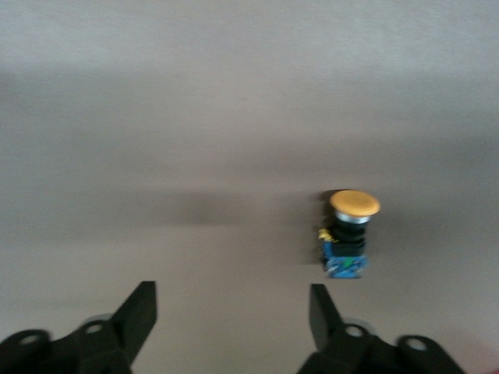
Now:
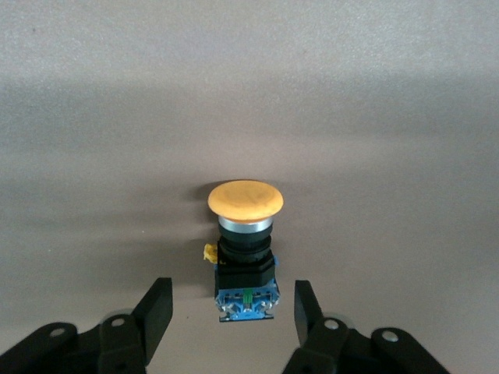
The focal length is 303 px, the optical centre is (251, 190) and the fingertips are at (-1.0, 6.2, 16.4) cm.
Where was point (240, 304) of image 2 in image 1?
[341, 267]
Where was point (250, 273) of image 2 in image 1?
[351, 247]
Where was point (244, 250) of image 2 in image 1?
[349, 233]
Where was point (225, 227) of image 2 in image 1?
[340, 219]
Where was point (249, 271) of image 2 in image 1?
[350, 246]
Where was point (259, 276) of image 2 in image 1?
[355, 251]
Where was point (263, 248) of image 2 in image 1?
[361, 234]
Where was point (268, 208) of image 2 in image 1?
[369, 210]
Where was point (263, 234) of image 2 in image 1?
[363, 225]
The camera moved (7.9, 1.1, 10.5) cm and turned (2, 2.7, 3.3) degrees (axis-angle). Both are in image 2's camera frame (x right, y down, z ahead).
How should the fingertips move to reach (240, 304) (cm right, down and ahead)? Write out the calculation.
Match in image 1: (341, 267)
Lens distortion: small
Corrected for the turn = (341, 267) rotated by (-2, -2.7, -3.3) degrees = (331, 272)
Disparity in x = 331 - 240 = 91 px
Pixels from centre = 331 - 251 = 80 px
Depth = (focal length * move right - pixels from centre * move ahead) / disparity = (303 * 7.9 - 80 * 10.5) / 91 = (2393.7 - 840) / 91 = 1553.7 / 91 = 17.1 cm
Right of the camera = (x - centre x) * depth / focal length = (240 - 251) * 17.1 / 303 = -0.6 cm
Down from the camera = (y - centre y) * depth / focal length = (304 - 190) * 17.1 / 303 = 6.4 cm
From the fingertips = (right, down, depth) - fingertips = (-0.6, 6.4, 17.1) - (-1.0, 6.2, 16.4) = (0.4, 0.2, 0.7) cm
Between the fingers? maybe
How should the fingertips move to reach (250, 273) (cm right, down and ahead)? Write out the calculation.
Match in image 1: (351, 247)
Lens distortion: small
Corrected for the turn = (351, 247) rotated by (-2, -2.7, -3.3) degrees = (339, 252)
Disparity in x = 339 - 250 = 89 px
Pixels from centre = 339 - 251 = 88 px
Depth = (focal length * move right - pixels from centre * move ahead) / disparity = (303 * 7.9 - 88 * 10.5) / 89 = (2393.7 - 924) / 89 = 1469.7 / 89 = 16.5 cm
Right of the camera = (x - centre x) * depth / focal length = (250 - 251) * 16.5 / 303 = -0.1 cm
Down from the camera = (y - centre y) * depth / focal length = (273 - 190) * 16.5 / 303 = 4.5 cm
From the fingertips = (right, down, depth) - fingertips = (-0.1, 4.5, 16.5) - (-1.0, 6.2, 16.4) = (0.9, -1.7, 0.1) cm
Between the fingers? maybe
